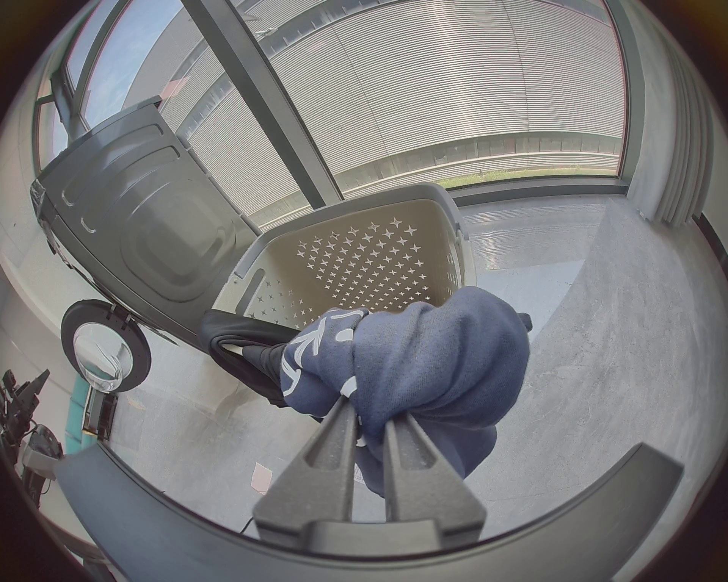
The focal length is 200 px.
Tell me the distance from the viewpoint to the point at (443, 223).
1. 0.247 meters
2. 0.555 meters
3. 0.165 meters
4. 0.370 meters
1
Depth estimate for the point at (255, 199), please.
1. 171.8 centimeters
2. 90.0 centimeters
2
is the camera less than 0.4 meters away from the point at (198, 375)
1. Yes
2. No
2
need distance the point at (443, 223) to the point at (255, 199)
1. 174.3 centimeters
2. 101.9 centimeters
2
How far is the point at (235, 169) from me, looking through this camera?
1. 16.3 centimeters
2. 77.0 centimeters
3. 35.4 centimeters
2
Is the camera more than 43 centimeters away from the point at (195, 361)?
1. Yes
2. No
1
